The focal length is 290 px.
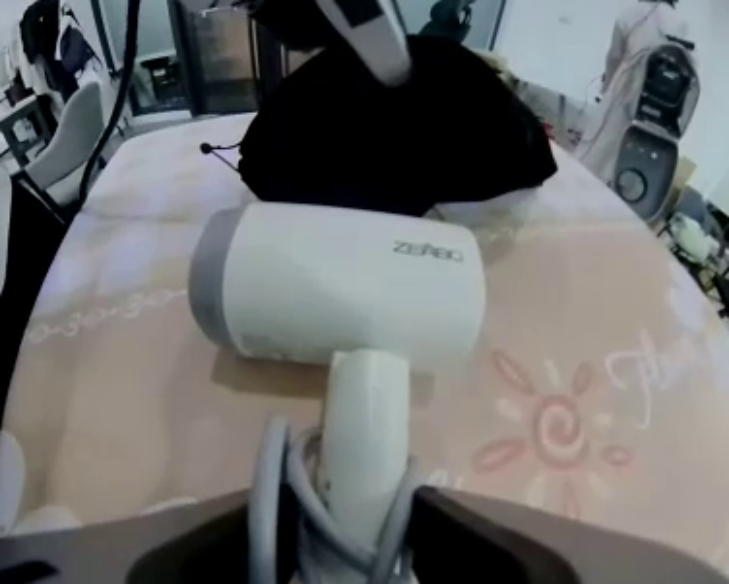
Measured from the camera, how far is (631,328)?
0.199 m

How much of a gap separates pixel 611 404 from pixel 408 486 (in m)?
0.164

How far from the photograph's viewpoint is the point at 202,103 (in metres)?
2.522

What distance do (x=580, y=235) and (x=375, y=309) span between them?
290 mm

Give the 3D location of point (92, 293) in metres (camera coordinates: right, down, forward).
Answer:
(-0.198, -0.007, 0.169)

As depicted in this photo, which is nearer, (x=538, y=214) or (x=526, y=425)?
(x=526, y=425)

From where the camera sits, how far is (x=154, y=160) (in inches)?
11.80

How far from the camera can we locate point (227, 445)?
0.119m

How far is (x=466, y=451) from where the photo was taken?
0.128m

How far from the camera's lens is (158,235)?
0.212 metres

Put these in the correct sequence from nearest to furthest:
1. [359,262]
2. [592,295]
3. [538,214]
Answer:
[359,262] < [592,295] < [538,214]

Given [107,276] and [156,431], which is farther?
[107,276]

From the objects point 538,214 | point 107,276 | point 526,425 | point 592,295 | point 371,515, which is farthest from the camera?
point 538,214

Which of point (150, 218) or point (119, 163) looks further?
point (119, 163)

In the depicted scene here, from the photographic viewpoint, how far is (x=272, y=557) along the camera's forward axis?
0.055 m

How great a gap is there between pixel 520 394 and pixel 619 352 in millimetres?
111

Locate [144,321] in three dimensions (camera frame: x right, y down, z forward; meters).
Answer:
(-0.139, 0.014, 0.159)

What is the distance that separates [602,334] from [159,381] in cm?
30.3

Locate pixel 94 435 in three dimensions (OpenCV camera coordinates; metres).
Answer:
(-0.145, 0.070, 0.109)

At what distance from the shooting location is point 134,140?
1.126ft

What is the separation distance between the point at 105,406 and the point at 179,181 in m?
0.232

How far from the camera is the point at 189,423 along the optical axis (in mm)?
123

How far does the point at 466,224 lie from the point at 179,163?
30.8 cm
